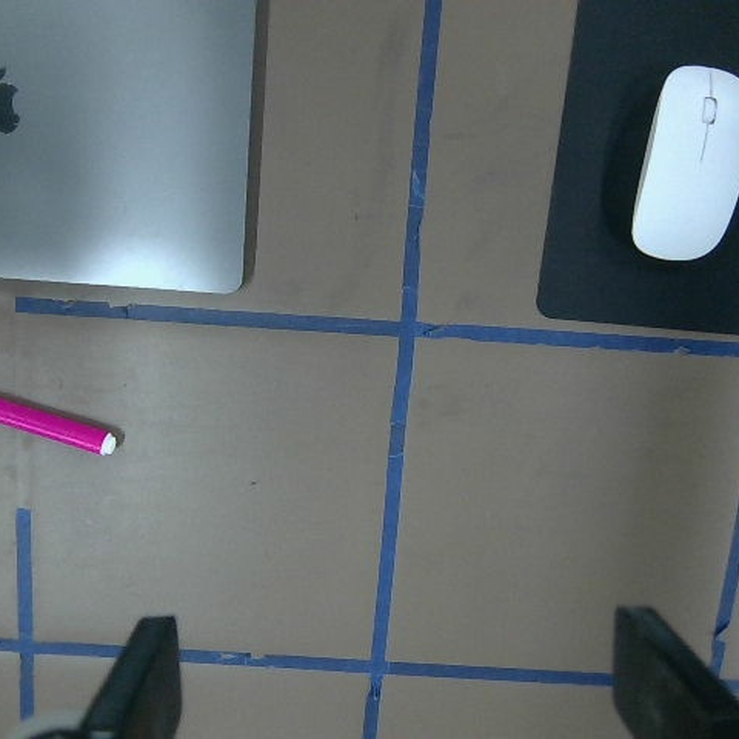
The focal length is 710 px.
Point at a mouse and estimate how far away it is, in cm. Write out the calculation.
Location: (693, 162)
Opposite edges: (673, 261), (716, 69)
Span in the image = √((716 - 673)² + (261 - 69)²) = 197 px
Physical span ≈ 11.3 cm
Depth = focal length × physical span / span in the image = 710 × 11.3 / 197 = 40.7 cm
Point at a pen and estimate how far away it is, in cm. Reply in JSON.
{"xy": [14, 413], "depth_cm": 45.6}
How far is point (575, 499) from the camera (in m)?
0.480
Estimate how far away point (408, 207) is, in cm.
44.3
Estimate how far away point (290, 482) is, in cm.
47.6
